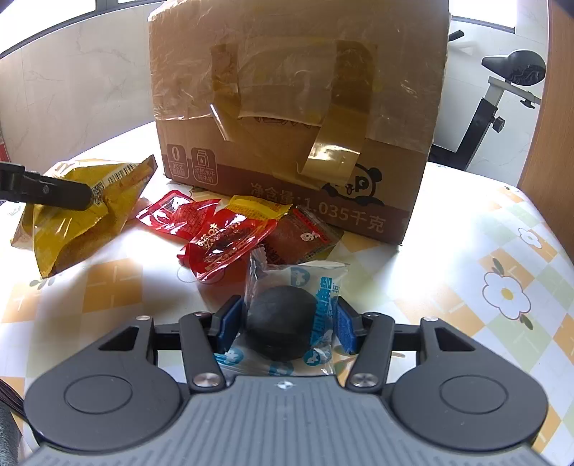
Which object lies further away from the lens, the table located at (466, 233) or the point at (440, 269)?
A. the point at (440, 269)
B. the table located at (466, 233)
B
depth check: the point at (415, 72) vs the point at (332, 90), which is farther
A. the point at (332, 90)
B. the point at (415, 72)
A
Tell me the distance from the camera to the point at (376, 217).
A. 30.1 centimeters
B. 15.1 centimeters
C. 21.3 centimeters
C
What's the 3D distance the table located at (466, 233) to the point at (507, 220)?
A. 5.0 centimeters
B. 10.4 centimeters
C. 2.4 centimeters
B
